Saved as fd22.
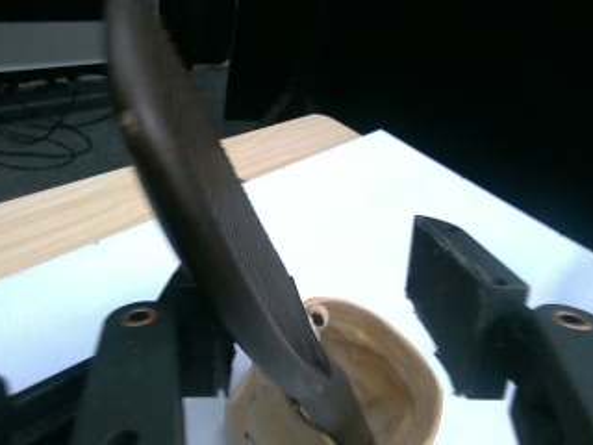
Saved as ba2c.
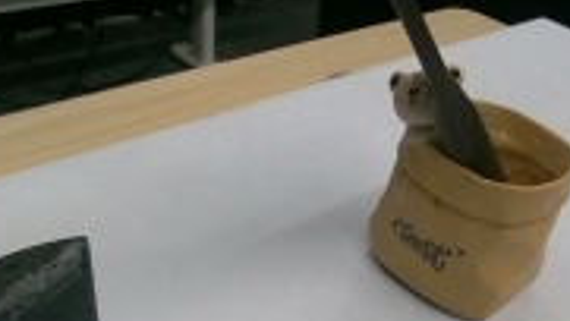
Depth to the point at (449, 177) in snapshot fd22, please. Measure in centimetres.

48.9cm

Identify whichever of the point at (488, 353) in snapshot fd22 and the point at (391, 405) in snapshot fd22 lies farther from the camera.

The point at (391, 405) in snapshot fd22

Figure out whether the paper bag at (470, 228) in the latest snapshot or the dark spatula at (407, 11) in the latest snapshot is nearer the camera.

The dark spatula

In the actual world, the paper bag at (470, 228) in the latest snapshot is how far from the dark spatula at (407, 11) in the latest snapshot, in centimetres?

10.0cm

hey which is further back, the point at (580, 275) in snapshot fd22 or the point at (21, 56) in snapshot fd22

The point at (21, 56) in snapshot fd22

